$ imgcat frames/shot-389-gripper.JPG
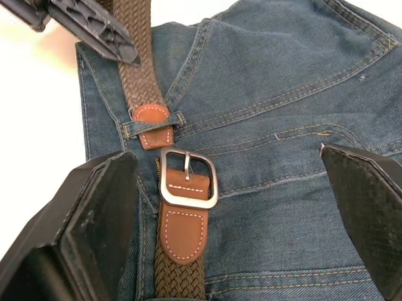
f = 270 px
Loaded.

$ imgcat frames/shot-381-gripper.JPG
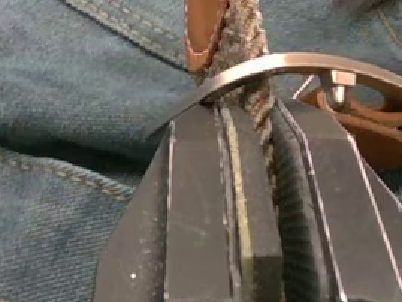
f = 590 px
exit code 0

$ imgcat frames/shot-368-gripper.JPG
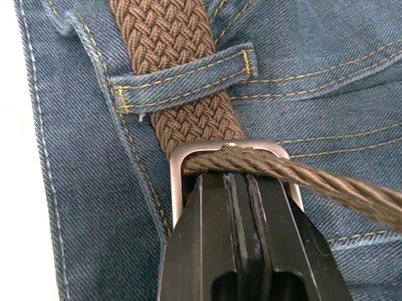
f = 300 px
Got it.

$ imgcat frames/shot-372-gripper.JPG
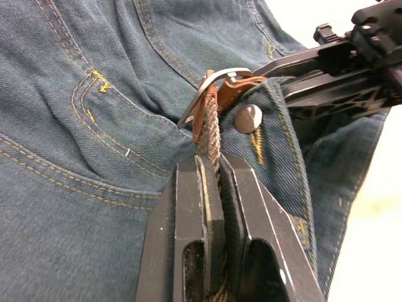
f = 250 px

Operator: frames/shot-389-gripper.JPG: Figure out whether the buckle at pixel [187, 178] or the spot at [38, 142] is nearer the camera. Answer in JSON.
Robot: {"estimate": "buckle at pixel [187, 178]"}
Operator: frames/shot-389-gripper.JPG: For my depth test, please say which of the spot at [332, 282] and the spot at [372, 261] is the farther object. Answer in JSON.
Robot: {"estimate": "spot at [332, 282]"}
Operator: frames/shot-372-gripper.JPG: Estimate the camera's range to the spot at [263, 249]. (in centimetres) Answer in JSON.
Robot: {"estimate_cm": 5.6}
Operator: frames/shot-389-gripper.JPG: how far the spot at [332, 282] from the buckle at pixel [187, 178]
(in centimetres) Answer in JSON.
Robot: {"estimate_cm": 11.2}
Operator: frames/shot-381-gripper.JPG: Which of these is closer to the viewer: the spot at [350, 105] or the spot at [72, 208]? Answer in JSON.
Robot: {"estimate": "spot at [350, 105]"}
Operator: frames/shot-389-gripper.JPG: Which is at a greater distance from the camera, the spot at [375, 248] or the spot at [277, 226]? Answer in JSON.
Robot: {"estimate": "spot at [277, 226]"}
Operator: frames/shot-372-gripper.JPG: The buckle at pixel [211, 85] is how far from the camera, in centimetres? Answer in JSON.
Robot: {"estimate_cm": 10.5}
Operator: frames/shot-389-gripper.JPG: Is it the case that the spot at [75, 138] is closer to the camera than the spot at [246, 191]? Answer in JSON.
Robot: {"estimate": false}
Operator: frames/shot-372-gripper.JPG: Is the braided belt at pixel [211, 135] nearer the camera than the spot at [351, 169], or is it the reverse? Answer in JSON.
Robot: {"estimate": "braided belt at pixel [211, 135]"}
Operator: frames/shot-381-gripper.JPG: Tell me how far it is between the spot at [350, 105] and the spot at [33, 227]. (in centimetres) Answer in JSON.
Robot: {"estimate_cm": 7.9}
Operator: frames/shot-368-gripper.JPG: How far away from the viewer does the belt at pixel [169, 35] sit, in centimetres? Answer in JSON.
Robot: {"estimate_cm": 10.2}
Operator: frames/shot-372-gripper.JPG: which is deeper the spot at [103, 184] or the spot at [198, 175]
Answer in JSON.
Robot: {"estimate": "spot at [103, 184]"}
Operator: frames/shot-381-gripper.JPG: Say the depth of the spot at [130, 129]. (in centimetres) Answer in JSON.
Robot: {"estimate_cm": 15.9}
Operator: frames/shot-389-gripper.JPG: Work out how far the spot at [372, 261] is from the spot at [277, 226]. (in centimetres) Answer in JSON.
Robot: {"estimate_cm": 11.2}
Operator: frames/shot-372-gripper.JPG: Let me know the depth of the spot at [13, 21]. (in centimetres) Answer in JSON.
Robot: {"estimate_cm": 15.0}
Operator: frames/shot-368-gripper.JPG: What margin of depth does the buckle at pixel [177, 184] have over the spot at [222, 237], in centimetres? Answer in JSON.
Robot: {"estimate_cm": 2.3}
